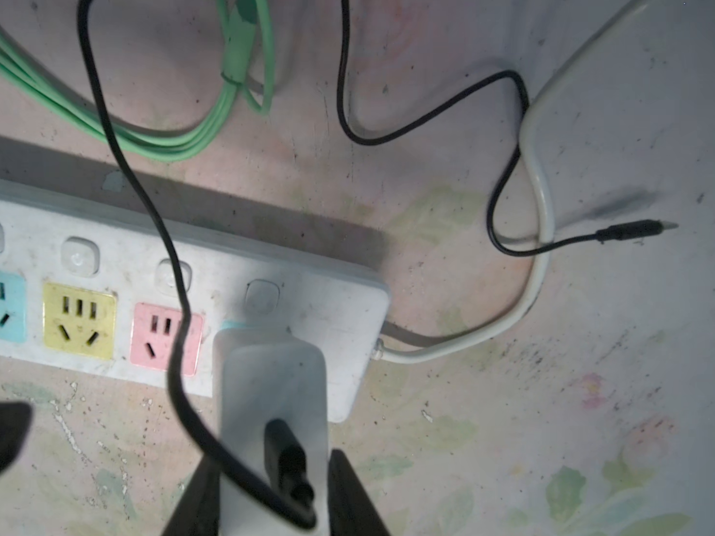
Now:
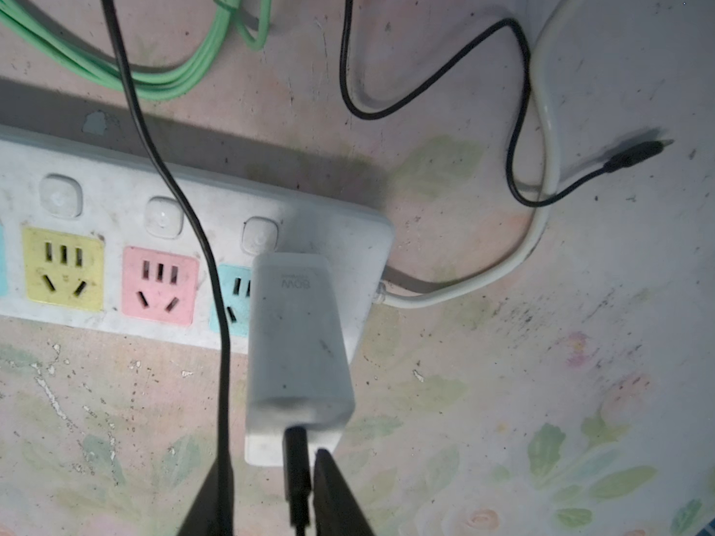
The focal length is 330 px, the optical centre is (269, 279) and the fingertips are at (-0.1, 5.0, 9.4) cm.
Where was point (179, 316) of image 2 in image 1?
[184, 366]
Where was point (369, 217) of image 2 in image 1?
[366, 282]
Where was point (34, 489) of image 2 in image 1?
[48, 521]
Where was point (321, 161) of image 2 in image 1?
[324, 212]
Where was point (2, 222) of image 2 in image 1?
[25, 277]
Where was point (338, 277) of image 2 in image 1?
[335, 336]
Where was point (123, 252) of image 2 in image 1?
[134, 307]
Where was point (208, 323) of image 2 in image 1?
[211, 374]
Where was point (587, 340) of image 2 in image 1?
[602, 381]
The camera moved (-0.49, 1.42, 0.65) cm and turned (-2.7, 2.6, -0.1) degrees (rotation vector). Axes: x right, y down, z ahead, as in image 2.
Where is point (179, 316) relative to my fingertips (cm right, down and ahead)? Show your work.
In image 1: (184, 366)
Lens distortion: small, but non-square pixels can throw off triangulation
Estimated depth ≈ 15.8 cm
Right of the camera ≈ -4.3 cm
Down from the camera ≈ 1.6 cm
From the fingertips = (right, down, depth) - fingertips = (-4.3, 1.6, 15.8) - (-0.1, 5.0, 9.4) = (-4.2, -3.4, 6.4) cm
If I closed now, would that point be between the fingertips? no
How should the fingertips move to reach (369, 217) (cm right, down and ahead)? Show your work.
In image 1: (366, 282)
Lens distortion: small, but non-square pixels can throw off triangulation
Estimated depth ≈ 14.6 cm
Right of the camera ≈ 4.5 cm
Down from the camera ≈ -2.6 cm
From the fingertips = (right, down, depth) - fingertips = (4.5, -2.6, 14.6) - (-0.1, 5.0, 9.4) = (4.6, -7.6, 5.2) cm
If I closed now, would that point be between the fingertips? no
